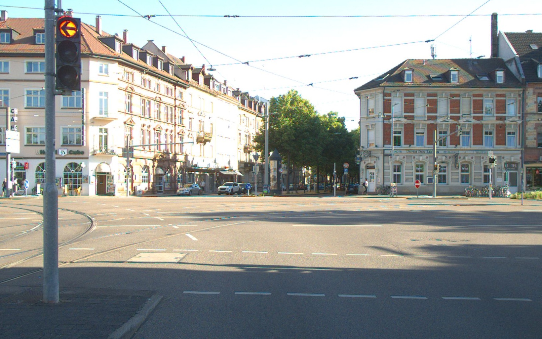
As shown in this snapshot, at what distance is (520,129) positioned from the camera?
5822 centimetres

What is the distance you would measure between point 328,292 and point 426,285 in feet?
5.29

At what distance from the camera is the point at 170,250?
10483 millimetres

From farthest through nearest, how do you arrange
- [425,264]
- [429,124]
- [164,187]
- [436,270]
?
[164,187], [429,124], [425,264], [436,270]

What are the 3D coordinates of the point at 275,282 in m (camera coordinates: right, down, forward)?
(0.06, 1.57, 7.75)

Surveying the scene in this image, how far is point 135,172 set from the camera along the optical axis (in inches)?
2468

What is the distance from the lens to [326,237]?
44.2 feet

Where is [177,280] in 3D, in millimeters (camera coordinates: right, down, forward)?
(-1357, 1536, 7695)

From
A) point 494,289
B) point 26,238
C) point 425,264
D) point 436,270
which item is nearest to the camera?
point 494,289

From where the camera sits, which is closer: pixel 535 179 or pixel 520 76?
pixel 520 76

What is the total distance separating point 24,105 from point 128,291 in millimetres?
56535

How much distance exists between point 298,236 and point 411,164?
46717 millimetres

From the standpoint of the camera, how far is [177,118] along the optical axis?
2904 inches

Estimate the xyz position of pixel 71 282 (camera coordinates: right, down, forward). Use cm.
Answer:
(-275, 148, 734)

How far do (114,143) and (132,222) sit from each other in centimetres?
4338

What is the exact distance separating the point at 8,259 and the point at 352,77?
16.5 m

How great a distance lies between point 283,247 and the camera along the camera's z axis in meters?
11.6

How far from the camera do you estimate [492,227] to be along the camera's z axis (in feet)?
54.8

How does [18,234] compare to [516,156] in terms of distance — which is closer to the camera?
[18,234]

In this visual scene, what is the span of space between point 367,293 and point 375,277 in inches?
46.5

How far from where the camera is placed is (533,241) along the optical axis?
1328 cm

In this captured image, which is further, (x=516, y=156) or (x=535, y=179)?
(x=535, y=179)

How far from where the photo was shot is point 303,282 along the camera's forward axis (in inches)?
307
